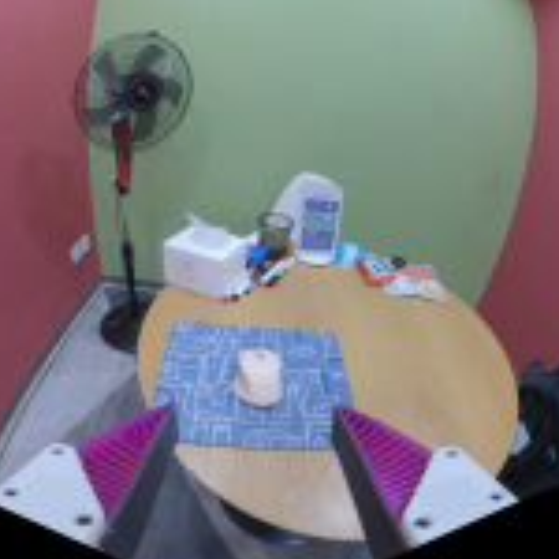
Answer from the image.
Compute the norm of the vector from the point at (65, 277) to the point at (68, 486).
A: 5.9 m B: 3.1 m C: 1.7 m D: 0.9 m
C: 1.7 m
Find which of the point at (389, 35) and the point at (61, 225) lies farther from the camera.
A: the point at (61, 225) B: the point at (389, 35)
A: the point at (61, 225)
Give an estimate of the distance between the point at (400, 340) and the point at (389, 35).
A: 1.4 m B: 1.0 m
A: 1.4 m
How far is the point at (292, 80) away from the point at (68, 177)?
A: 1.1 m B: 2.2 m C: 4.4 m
A: 1.1 m
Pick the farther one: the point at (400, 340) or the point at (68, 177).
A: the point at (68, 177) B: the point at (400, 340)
A: the point at (68, 177)
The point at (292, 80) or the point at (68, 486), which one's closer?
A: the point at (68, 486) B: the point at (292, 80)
A: the point at (68, 486)
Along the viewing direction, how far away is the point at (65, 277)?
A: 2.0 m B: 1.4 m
B: 1.4 m
